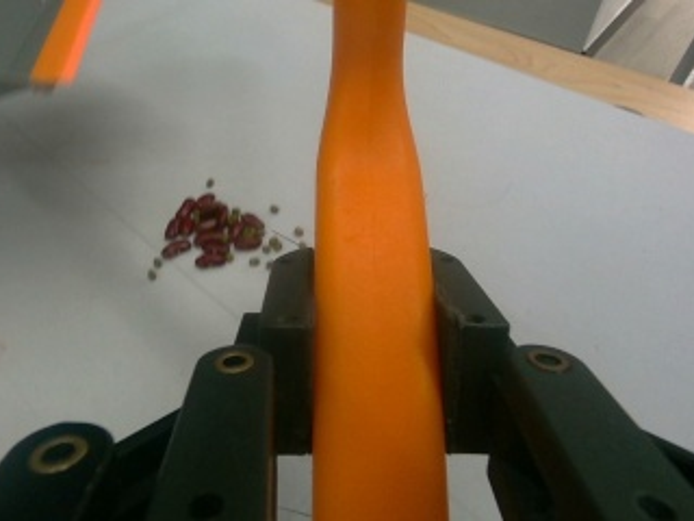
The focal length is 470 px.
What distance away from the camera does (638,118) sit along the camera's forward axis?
33.5cm

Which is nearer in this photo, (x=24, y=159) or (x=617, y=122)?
(x=24, y=159)

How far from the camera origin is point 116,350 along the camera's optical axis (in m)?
0.216

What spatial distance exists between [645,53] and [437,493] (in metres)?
1.969

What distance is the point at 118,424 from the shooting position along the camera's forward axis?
7.62 inches

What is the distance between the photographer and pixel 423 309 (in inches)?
3.44

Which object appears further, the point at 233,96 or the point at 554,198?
the point at 233,96

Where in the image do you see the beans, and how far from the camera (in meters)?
[215,233], 0.259 meters

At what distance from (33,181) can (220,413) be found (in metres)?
0.304

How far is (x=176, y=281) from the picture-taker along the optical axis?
0.243 m

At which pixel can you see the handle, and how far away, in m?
(371, 196), 0.097 m

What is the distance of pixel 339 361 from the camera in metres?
0.082

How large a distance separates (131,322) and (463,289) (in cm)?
18.9

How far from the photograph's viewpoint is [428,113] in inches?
13.31

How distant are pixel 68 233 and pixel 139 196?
46 mm

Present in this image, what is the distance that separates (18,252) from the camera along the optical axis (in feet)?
0.829

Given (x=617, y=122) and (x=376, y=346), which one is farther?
(x=617, y=122)

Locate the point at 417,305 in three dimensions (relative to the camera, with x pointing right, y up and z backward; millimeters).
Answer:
(13, -8, -87)

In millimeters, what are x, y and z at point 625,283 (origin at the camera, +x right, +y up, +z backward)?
(140, -11, -245)
